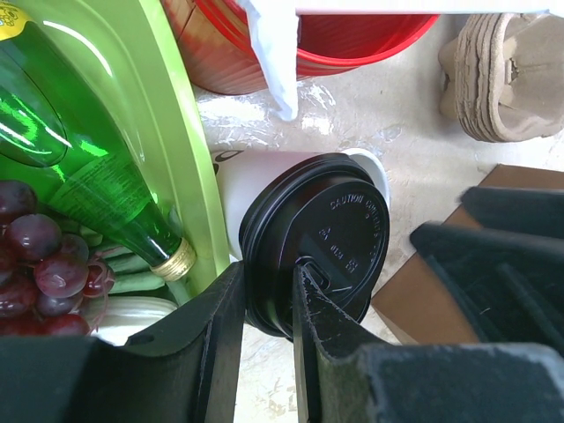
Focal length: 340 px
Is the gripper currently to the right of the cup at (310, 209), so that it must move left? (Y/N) N
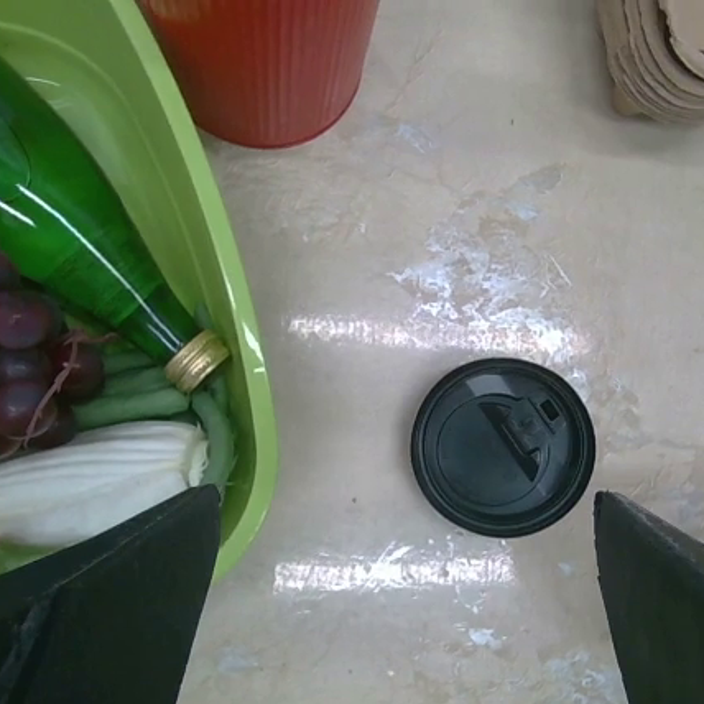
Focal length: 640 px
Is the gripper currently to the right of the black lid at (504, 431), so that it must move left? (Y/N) N
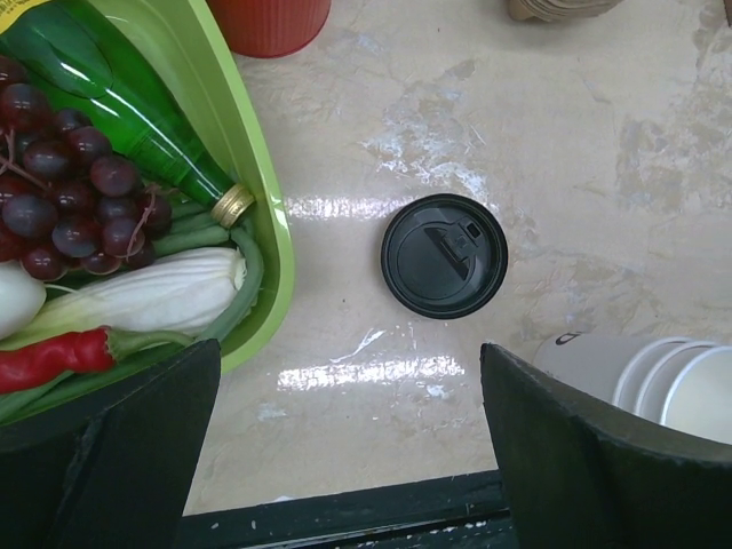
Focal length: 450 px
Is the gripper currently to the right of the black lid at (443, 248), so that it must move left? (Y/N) N
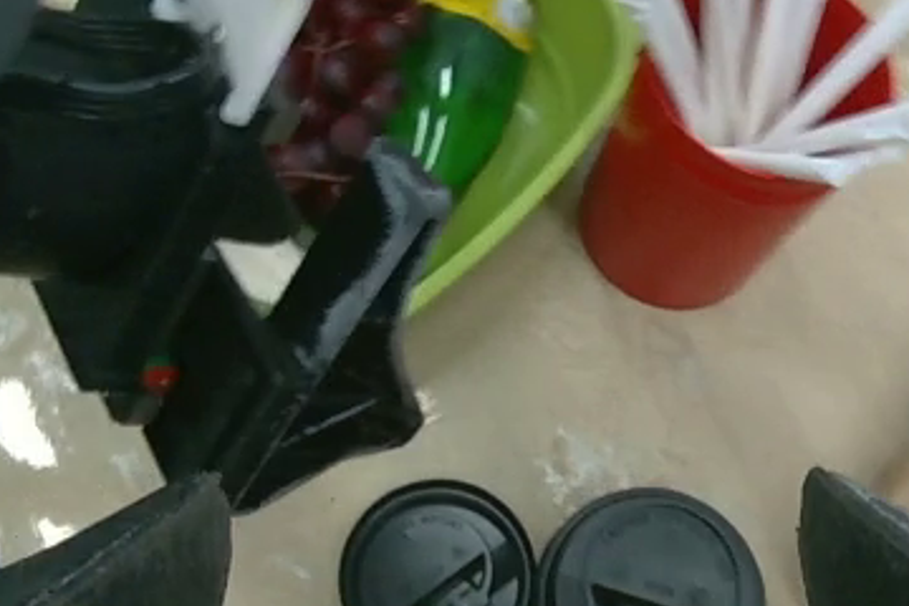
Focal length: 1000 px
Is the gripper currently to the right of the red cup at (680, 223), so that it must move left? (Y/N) N
